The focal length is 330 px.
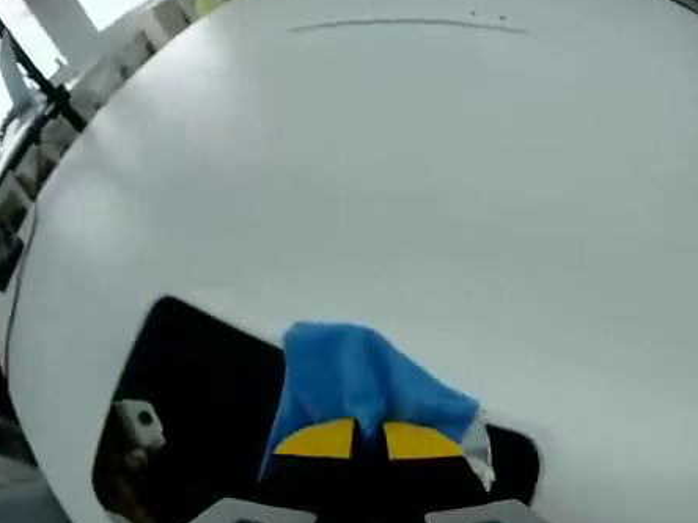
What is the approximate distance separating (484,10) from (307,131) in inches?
11.48

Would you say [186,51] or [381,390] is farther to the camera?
[186,51]

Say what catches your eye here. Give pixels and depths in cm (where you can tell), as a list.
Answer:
- mirror (187, 391)
- cloth (360, 379): 11.2 cm

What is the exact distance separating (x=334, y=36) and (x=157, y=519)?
0.456 m

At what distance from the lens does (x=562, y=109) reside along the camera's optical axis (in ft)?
0.618

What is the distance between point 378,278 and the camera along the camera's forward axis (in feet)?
0.532

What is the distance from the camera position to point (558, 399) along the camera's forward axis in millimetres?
113

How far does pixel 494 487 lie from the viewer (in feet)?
0.319

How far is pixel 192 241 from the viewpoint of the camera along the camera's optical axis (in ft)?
0.689

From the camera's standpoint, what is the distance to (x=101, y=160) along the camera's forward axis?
1.145 feet

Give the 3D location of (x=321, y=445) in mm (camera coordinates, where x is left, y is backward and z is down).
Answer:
(8, -84, 53)

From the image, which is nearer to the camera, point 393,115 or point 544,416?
point 544,416

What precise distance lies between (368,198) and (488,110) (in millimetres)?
112

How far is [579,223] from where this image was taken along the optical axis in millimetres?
147

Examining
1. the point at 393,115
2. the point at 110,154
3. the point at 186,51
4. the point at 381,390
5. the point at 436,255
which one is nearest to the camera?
the point at 381,390

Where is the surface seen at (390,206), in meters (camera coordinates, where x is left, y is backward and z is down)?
(-0.023, -0.181, -0.030)

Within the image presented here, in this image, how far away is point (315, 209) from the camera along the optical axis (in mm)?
194

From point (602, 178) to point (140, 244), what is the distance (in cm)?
33.2
